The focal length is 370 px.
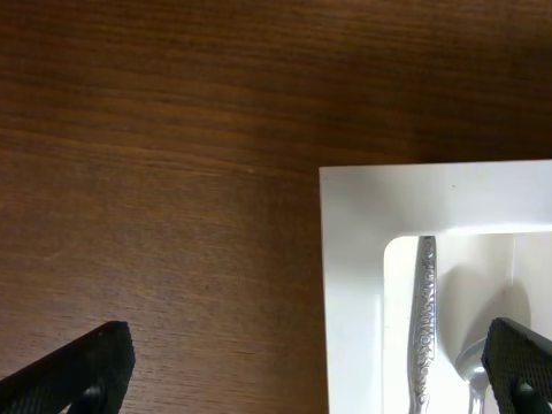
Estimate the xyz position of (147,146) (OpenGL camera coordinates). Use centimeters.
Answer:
(-5.3, 2.5, -16.1)

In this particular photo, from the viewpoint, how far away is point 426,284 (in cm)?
15.6

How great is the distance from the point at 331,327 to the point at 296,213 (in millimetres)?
57

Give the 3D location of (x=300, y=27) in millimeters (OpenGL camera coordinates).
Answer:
(10, 70, -144)

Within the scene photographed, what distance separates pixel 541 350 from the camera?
0.069 metres

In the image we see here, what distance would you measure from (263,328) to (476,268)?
9.8 cm

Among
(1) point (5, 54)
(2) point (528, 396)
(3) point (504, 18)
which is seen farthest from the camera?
(1) point (5, 54)

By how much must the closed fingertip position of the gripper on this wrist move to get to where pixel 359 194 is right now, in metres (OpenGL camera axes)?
(0.015, 0.037, -0.010)

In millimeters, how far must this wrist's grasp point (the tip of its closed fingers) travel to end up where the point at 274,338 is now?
82

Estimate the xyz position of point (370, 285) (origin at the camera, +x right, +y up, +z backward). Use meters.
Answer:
(0.029, -0.024, -0.110)

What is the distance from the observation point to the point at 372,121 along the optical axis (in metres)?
0.147

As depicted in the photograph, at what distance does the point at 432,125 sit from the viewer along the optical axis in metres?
0.144

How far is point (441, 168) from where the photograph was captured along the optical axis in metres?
0.101

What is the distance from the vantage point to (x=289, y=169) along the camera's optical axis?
155 millimetres

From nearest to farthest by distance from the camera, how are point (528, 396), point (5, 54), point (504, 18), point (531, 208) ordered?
point (528, 396) → point (531, 208) → point (504, 18) → point (5, 54)

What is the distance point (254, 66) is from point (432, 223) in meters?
0.093

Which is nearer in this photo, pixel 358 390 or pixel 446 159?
pixel 358 390

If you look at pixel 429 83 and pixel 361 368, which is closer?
pixel 361 368

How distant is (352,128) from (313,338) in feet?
0.312

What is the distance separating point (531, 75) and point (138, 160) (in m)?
0.162

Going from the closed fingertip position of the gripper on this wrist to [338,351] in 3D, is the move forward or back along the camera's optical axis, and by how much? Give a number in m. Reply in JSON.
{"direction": "forward", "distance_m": 0.021}

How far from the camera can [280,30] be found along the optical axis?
0.477ft

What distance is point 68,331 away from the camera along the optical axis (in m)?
0.184

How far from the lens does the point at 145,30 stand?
0.152 m

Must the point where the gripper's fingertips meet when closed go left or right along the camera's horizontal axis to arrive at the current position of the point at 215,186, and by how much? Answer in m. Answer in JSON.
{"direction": "left", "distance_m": 0.034}

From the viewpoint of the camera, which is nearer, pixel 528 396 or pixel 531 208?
pixel 528 396
